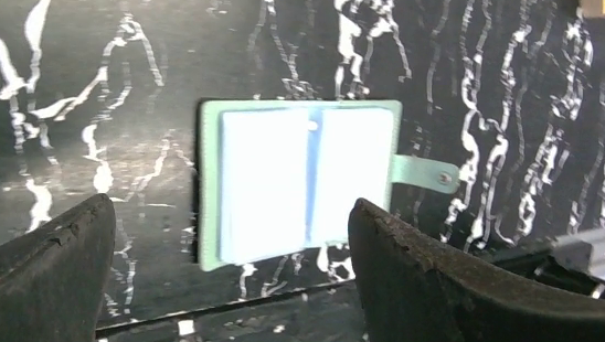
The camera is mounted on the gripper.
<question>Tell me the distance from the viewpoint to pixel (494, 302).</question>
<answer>Pixel (494, 302) has a depth from the camera of 74 mm.</answer>
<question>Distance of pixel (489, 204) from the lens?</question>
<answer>The z-distance from the camera to pixel (489, 204) is 466 mm.</answer>
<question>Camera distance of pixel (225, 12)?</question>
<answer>Pixel (225, 12) is at a depth of 270 mm.</answer>
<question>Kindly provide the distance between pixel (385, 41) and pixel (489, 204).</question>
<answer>Going straight from pixel (385, 41) to pixel (489, 204) covers 204 mm.</answer>
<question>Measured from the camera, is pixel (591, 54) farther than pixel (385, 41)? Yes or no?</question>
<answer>yes</answer>
